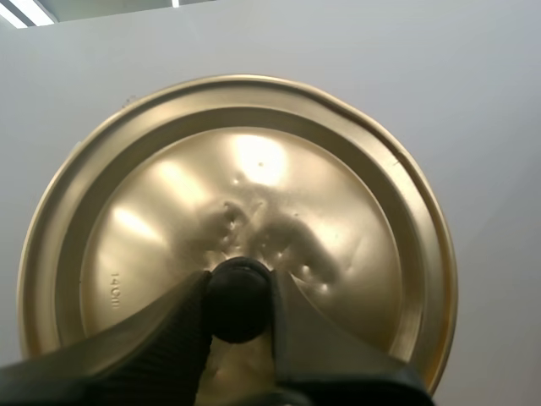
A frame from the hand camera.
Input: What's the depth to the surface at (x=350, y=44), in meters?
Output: roughly 0.390 meters
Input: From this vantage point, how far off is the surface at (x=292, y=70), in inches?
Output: roughly 14.8 inches
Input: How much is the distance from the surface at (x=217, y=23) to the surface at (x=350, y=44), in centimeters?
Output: roughly 15.7 centimeters
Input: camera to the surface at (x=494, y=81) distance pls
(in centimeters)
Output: roughly 46.2 centimeters
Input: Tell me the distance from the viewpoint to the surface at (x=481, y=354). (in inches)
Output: roughly 21.3 inches
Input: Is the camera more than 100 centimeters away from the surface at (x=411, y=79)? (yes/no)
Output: no
